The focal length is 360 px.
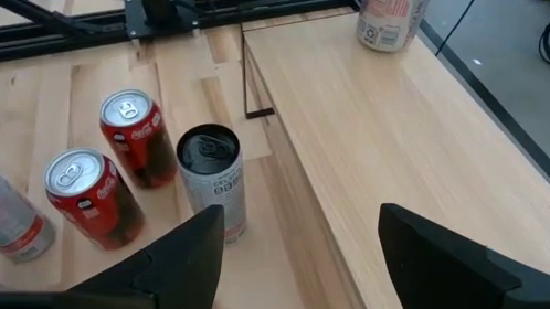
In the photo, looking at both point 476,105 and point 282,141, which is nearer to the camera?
point 476,105

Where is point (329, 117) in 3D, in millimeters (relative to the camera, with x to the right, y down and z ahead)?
(52, -35, 347)

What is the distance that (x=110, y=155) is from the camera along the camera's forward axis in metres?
0.49

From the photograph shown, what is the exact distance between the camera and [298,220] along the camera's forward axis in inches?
17.43

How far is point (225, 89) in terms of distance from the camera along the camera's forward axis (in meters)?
0.57

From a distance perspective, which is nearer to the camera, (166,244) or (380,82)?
(166,244)

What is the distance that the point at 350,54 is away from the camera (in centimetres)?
40.5

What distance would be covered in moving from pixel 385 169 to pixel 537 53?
7.276 ft

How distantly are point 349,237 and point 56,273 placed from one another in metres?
0.33

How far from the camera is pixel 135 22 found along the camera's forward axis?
0.63 meters

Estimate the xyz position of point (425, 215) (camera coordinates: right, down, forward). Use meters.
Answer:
(0.121, 0.049, 0.289)

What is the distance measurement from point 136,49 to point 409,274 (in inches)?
25.22

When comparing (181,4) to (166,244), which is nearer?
(166,244)

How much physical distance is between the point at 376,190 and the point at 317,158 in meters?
0.06

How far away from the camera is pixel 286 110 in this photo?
0.35 metres

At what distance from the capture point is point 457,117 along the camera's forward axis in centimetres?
35.2

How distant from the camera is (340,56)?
0.40 metres
